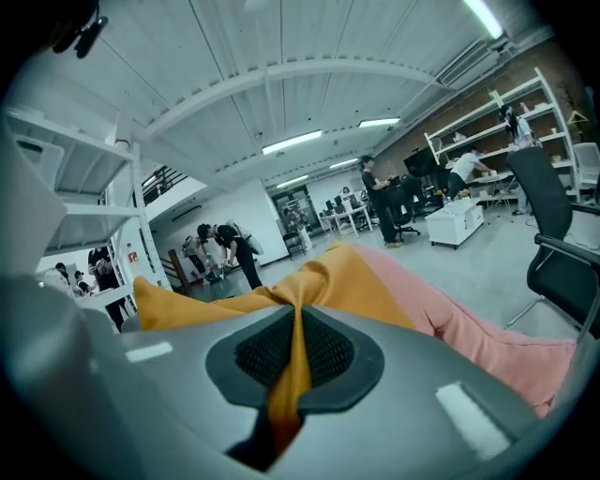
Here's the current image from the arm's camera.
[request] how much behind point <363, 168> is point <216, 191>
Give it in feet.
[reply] about 5.5 feet
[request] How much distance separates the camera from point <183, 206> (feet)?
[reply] about 12.0 feet
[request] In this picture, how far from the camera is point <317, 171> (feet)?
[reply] about 15.8 feet
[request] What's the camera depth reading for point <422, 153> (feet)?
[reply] about 9.5 feet
